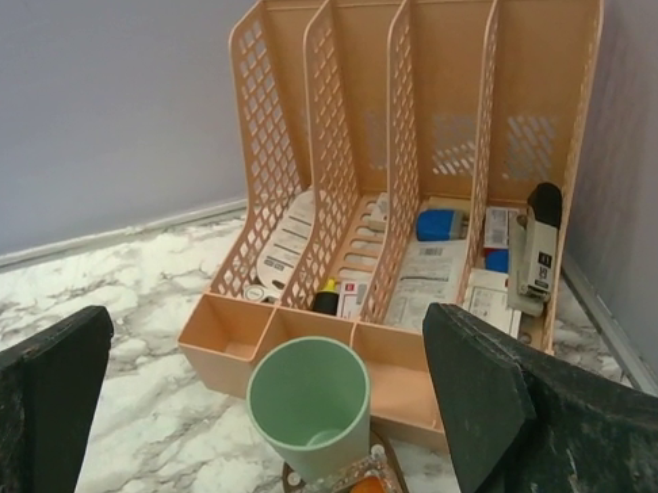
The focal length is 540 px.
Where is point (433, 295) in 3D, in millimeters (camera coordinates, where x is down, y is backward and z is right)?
(52, -574, 110)

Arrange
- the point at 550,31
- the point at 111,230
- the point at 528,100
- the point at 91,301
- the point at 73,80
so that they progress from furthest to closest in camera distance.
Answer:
1. the point at 111,230
2. the point at 91,301
3. the point at 73,80
4. the point at 528,100
5. the point at 550,31

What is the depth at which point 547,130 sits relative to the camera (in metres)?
0.57

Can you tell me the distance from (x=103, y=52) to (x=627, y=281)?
62.1 centimetres

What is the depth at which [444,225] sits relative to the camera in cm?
63.4

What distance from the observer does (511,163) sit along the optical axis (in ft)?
2.01

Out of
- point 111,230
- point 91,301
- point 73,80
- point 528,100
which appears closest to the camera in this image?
point 528,100

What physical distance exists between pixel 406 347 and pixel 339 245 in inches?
8.07

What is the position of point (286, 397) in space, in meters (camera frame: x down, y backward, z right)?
(0.120, -0.422, -0.034)

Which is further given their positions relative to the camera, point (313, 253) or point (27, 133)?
point (27, 133)

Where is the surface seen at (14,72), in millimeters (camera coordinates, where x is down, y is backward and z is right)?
(-203, -592, -366)

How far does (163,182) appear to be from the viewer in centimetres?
73.7

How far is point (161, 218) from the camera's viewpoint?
0.77 meters

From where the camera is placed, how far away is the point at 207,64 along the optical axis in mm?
633

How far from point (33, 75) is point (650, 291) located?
27.57 inches

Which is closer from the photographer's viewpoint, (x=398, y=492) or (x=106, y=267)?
(x=398, y=492)

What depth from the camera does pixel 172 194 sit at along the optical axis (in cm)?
75.4

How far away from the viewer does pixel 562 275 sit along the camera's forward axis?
61.7 centimetres

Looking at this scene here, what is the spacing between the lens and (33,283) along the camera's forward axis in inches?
28.18

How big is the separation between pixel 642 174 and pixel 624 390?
478 mm

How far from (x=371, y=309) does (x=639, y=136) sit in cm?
28.7

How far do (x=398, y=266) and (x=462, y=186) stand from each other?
0.437 feet

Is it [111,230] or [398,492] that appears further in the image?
[111,230]
